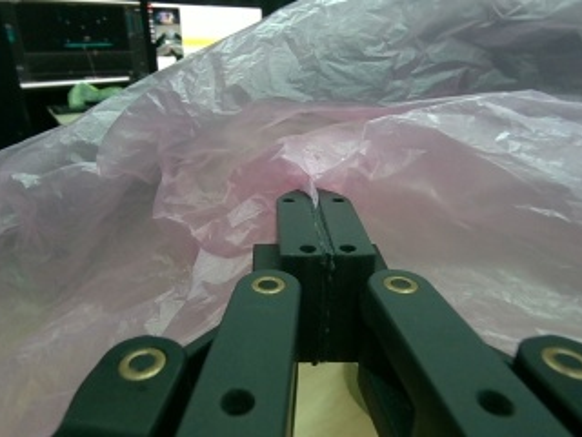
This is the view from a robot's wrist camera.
From where the camera stands, is pixel (213, 35) or pixel (350, 348) closer? pixel (350, 348)
From where the camera stands, is pixel (77, 419) or pixel (253, 284) closer? pixel (77, 419)
From where the camera stands, is pixel (11, 106) or pixel (342, 334) closer? pixel (342, 334)
Please tell me the depth of pixel (17, 132) as seen from the camera. 139.0 cm
Say how far pixel (213, 35) is from pixel (253, 284). 216.5 cm
How far apart are pixel (350, 348) and pixel (342, 334) in real space, point to point? 0.4 cm
If you measured straight from pixel (77, 419) to pixel (17, 132) with a ruler, what would you get? 168.8 cm
